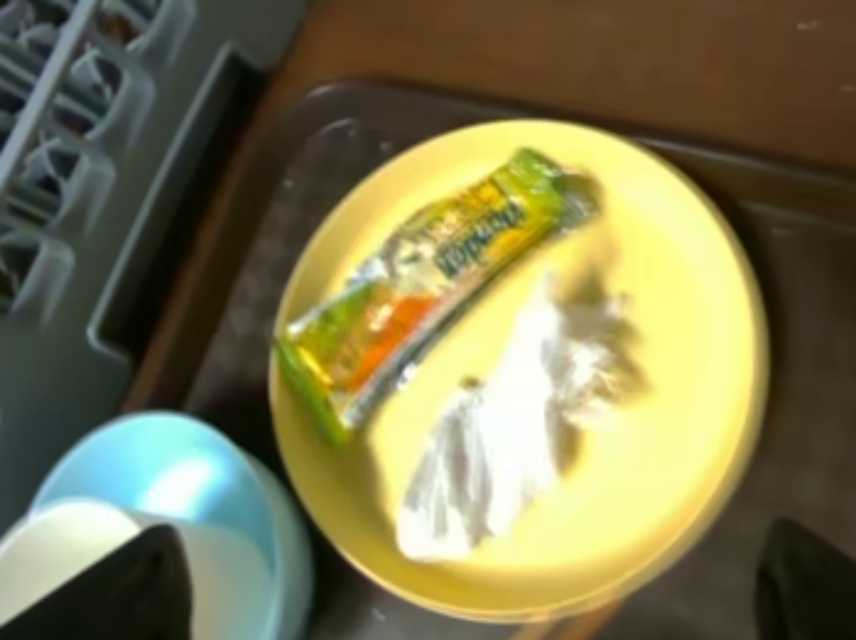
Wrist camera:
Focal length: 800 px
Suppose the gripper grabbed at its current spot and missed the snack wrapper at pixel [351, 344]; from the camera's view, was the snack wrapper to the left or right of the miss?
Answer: left
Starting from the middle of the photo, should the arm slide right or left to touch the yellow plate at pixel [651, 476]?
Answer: right
